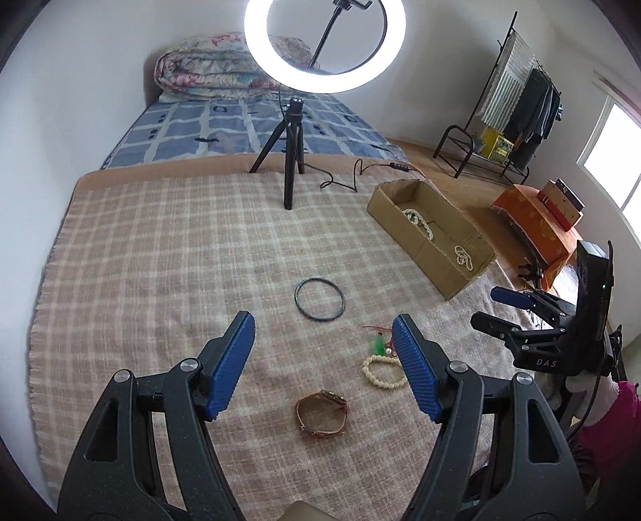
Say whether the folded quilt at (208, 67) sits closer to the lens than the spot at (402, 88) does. Yes.
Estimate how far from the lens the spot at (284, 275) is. 35.0cm.
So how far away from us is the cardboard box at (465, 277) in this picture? 34.8cm.
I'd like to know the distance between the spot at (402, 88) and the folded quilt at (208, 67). 147.1cm.
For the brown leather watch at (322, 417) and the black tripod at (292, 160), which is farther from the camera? The black tripod.
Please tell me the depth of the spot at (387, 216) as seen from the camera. 45.8cm.
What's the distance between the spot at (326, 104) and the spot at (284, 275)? 111.4cm.
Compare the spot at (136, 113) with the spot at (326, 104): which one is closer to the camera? The spot at (136, 113).
